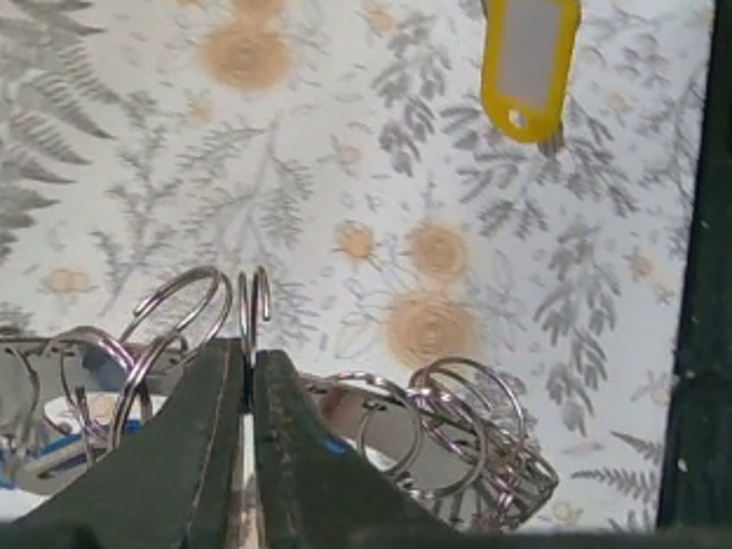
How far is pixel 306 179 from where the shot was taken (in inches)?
17.24

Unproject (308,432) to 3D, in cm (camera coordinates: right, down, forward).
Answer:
(-0.7, 1.8, 10.5)

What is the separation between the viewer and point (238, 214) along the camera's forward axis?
0.42 m

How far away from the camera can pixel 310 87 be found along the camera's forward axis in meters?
0.46

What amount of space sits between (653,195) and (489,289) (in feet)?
0.35

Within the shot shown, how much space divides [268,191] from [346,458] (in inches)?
13.46

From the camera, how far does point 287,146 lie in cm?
44.4

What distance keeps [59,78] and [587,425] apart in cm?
29.4

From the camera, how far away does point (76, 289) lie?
0.39 metres

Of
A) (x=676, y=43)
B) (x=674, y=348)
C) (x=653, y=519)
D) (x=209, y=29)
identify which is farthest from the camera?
(x=676, y=43)

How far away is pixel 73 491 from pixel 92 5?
1.390 ft

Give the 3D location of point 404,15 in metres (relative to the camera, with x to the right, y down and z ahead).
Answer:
(0.020, -0.139, 0.497)

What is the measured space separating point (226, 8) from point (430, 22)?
109mm

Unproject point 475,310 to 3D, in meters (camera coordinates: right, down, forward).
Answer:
(0.048, 0.016, 0.423)

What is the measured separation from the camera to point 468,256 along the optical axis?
43.5 centimetres

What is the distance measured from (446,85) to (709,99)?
14.4 cm

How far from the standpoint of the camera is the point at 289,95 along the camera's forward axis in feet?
1.50

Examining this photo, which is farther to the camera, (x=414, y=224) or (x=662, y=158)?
(x=662, y=158)

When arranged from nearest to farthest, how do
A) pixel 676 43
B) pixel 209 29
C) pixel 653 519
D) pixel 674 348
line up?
pixel 653 519
pixel 674 348
pixel 209 29
pixel 676 43

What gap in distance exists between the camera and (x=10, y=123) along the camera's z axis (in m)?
0.42

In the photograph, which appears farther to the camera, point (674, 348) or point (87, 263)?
point (674, 348)

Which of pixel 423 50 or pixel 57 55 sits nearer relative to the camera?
pixel 57 55

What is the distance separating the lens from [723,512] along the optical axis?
0.41m
